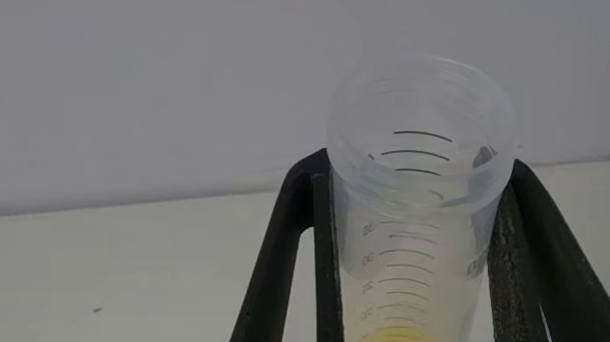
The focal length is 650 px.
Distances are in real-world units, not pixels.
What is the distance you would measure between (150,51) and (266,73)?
61 millimetres

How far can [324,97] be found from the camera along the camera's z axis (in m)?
0.370

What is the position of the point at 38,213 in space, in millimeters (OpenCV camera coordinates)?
(-163, 27, 410)

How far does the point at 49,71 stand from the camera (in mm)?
348

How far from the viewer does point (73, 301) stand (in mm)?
355

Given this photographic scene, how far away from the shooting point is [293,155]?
1.297 feet

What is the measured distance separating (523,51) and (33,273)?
30.3 centimetres

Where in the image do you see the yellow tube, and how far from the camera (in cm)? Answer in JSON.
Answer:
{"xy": [408, 308], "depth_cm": 12.1}

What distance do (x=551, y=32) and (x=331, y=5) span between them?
0.125 meters

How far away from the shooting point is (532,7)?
0.341 m

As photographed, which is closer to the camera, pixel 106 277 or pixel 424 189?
pixel 424 189

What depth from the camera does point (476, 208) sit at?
10.7 centimetres

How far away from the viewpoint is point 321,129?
1.262ft

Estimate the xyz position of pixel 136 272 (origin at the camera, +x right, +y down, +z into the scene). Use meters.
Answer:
(-0.093, 0.057, 0.367)

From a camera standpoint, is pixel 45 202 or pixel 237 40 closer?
pixel 237 40

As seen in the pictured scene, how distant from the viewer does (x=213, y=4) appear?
0.330m

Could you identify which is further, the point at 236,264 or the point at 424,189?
the point at 236,264

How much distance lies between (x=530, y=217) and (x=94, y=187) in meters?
0.338
